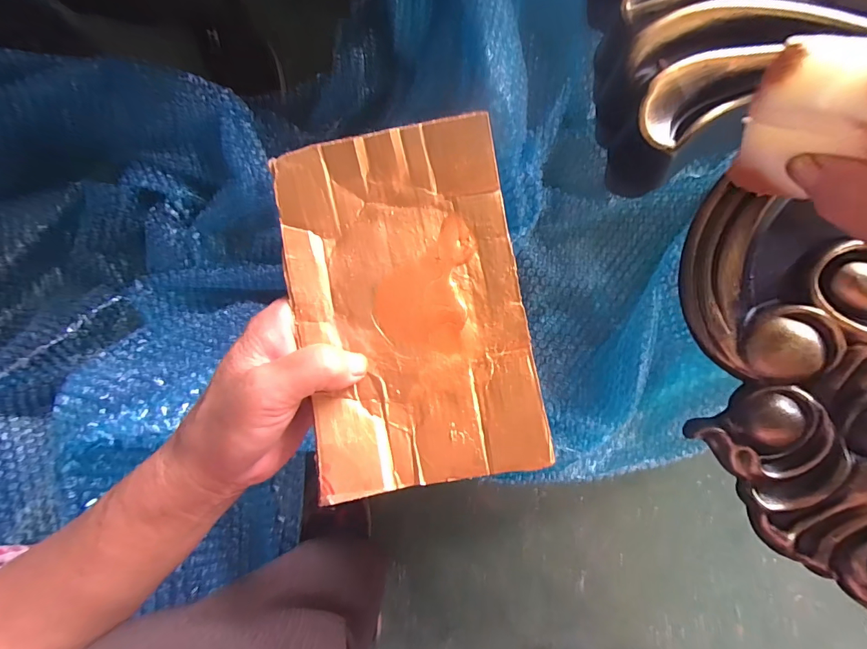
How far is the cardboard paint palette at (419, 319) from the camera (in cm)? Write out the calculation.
Edge pixels: (377, 132), (438, 482)
Actual size ≈ 17.4 cm
Apparent size = √((438 - 377)² + (482 - 132)²) = 355 px
Focal length ≈ 400 px
Depth = focal length · actual size / apparent size = 400 · 17.4 / 355 = 19.6 cm
